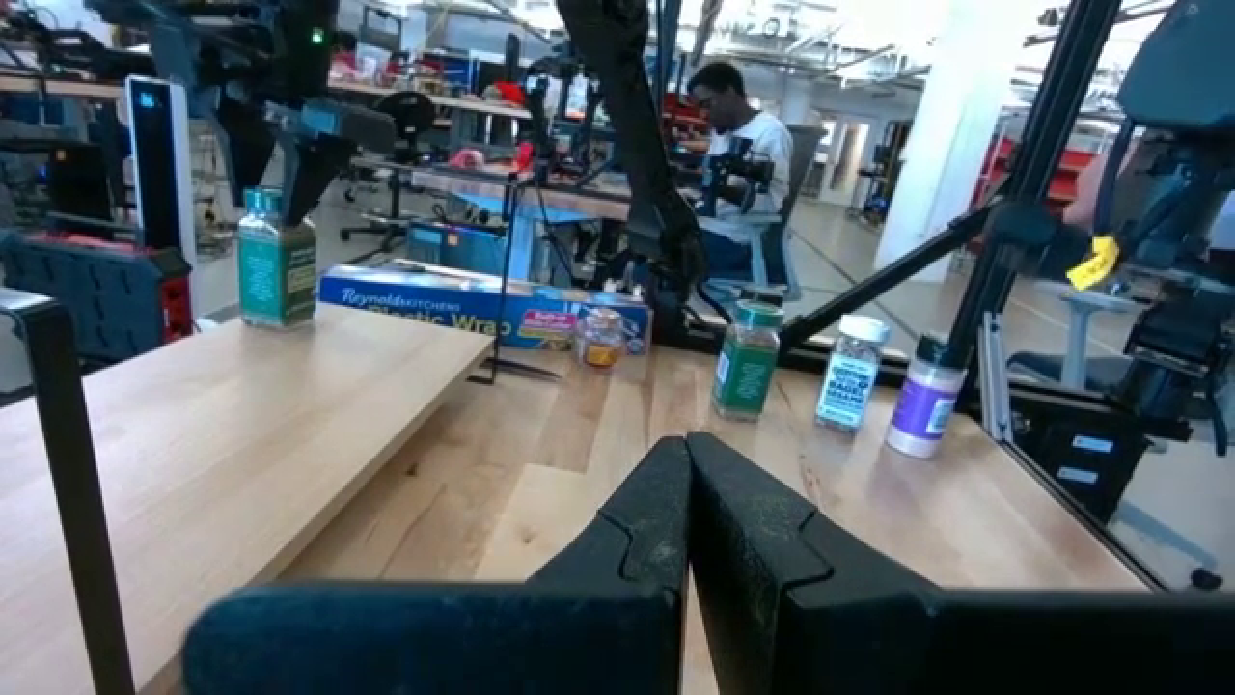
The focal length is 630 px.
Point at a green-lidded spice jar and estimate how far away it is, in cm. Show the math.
Location: (753, 340)
Edge pixels: (733, 417), (762, 303)
Size in the image = √((762 − 733)² + (417 − 303)²) = 118 px
True size ≈ 11.1 cm
Depth = focal length × true size / size in the image = 630 × 11.1 / 118 = 59.3 cm
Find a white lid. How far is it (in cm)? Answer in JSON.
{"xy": [869, 329], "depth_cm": 58.0}
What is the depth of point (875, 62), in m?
3.811
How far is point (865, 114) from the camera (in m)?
3.909
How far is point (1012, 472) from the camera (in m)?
0.586
